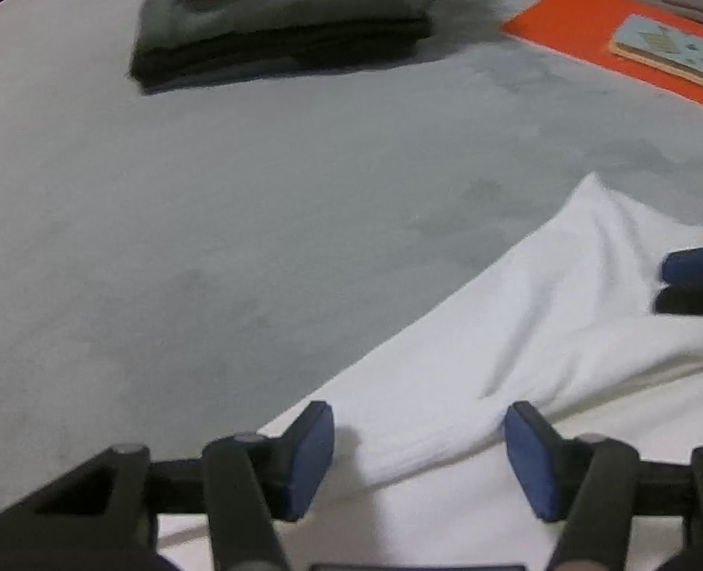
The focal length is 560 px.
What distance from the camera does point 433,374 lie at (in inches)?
7.22

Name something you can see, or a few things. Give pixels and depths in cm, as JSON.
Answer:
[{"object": "orange folder", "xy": [580, 17], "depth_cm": 41.2}, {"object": "grey bed cover", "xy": [125, 204], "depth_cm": 26.8}, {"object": "white garment", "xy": [543, 308], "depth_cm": 20.2}]

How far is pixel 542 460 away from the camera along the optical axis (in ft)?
0.357

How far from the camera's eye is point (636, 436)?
16.2cm

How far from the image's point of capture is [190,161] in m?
0.290

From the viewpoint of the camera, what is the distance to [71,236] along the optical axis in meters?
0.252

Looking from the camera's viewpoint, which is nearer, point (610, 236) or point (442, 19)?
point (610, 236)

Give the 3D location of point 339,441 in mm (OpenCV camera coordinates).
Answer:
(-4, 48, 169)

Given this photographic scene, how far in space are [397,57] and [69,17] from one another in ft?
1.303

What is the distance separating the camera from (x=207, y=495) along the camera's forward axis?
0.267ft

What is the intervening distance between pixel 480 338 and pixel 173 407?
0.111 m

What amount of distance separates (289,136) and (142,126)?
0.329ft

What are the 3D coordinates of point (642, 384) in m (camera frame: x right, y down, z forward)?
(0.100, 0.035, 0.171)

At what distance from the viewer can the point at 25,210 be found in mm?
270

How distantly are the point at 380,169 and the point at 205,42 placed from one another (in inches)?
6.49

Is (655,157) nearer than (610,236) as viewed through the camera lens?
No

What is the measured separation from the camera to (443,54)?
14.43 inches

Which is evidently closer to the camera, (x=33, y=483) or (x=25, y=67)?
(x=33, y=483)
